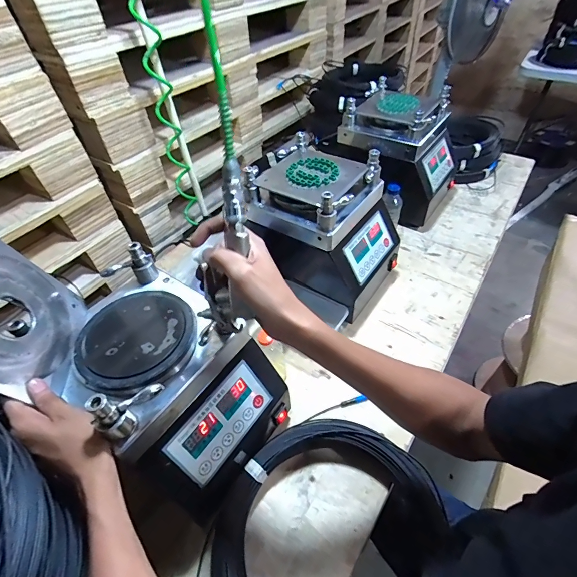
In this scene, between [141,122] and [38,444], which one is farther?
[141,122]

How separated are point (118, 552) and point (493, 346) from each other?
1639 mm

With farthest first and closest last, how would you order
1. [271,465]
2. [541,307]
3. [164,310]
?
[541,307] > [271,465] > [164,310]

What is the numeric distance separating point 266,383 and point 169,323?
0.18 m

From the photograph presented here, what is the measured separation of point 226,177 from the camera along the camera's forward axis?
323mm

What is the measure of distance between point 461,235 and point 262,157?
2.456ft

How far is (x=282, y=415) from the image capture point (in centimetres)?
56.4

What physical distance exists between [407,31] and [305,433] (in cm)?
225.7

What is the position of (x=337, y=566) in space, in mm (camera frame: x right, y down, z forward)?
(69, 389, 474)

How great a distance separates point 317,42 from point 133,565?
154.2 centimetres

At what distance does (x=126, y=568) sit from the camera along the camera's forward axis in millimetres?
289

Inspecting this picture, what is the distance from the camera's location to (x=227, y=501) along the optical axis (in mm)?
485

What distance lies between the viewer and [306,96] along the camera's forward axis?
4.271 feet

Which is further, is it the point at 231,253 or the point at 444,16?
the point at 444,16

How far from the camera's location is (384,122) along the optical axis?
2.835ft

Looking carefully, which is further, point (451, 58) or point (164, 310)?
point (451, 58)

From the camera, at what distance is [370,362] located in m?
0.35

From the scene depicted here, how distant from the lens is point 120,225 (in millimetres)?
922

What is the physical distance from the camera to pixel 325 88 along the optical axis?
1.22 metres

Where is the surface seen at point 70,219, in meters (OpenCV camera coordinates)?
(-0.522, -0.166, 0.812)

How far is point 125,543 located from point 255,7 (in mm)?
1217

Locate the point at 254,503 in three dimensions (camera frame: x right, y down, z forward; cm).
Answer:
(-5.3, 33.6, 53.0)

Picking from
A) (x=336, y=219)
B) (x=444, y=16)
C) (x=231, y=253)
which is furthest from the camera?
(x=444, y=16)
